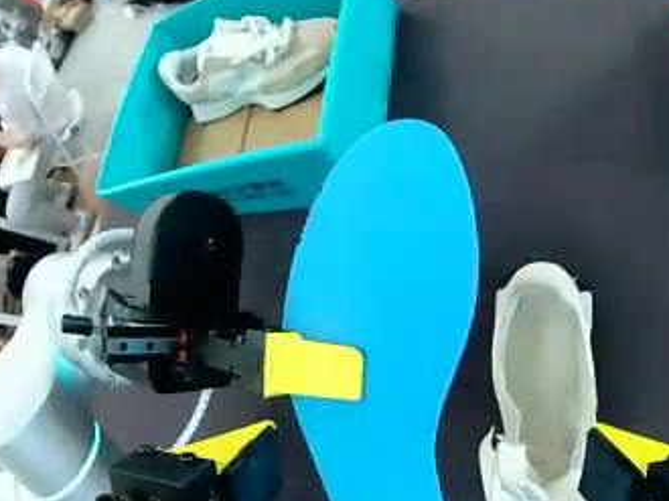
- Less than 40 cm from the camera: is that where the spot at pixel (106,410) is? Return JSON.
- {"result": false}
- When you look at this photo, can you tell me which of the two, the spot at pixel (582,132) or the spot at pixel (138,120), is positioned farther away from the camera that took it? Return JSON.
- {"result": "spot at pixel (138,120)"}
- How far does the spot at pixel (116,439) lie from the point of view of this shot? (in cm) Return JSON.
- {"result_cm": 62.5}
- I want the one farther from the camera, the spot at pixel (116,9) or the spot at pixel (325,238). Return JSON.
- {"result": "spot at pixel (116,9)"}
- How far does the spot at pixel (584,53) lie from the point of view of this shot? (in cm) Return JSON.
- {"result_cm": 40.4}
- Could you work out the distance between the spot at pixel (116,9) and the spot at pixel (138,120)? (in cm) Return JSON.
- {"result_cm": 354.9}
